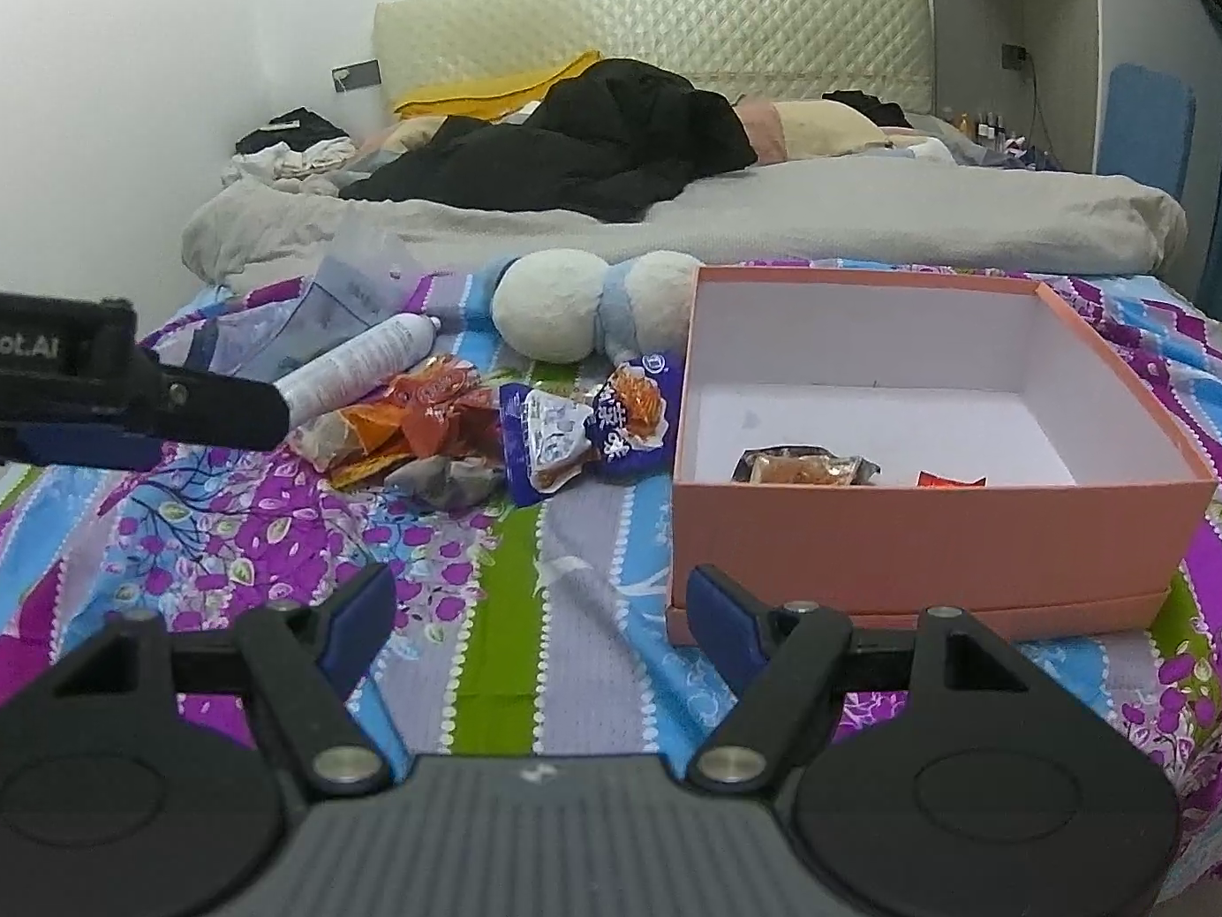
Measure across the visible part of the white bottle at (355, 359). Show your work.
True size ≈ 5.5 cm
Edge pixels: (346, 342), (372, 388)
Apparent size = sqrt((372 - 346)^2 + (388 - 342)^2) = 53 px
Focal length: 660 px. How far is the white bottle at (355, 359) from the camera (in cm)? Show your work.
Depth = focal length * true size / apparent size = 660 * 5.5 / 53 = 68.5 cm
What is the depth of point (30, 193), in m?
1.034
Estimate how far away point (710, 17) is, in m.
1.675
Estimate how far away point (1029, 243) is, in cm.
70.0
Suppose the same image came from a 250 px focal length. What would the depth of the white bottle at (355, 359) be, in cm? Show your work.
Depth = focal length * true size / apparent size = 250 * 5.5 / 53 = 25.9 cm
